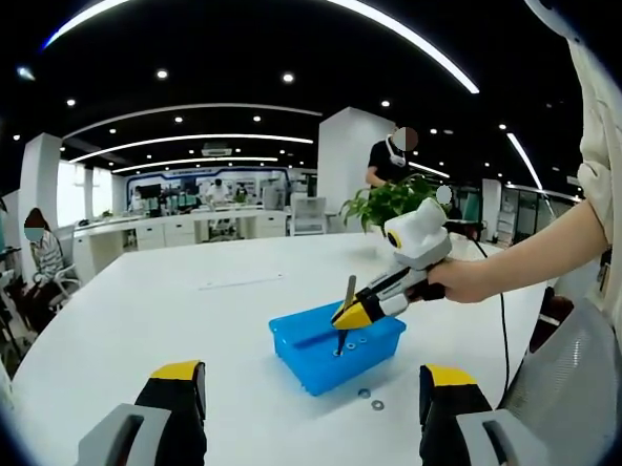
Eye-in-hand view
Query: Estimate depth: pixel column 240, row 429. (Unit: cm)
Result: 15
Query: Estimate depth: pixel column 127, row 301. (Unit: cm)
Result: 39
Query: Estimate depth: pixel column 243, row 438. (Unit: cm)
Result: 14
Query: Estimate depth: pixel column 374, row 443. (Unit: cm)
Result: 14
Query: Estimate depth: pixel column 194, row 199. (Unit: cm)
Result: 479
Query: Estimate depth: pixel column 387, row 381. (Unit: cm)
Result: 23
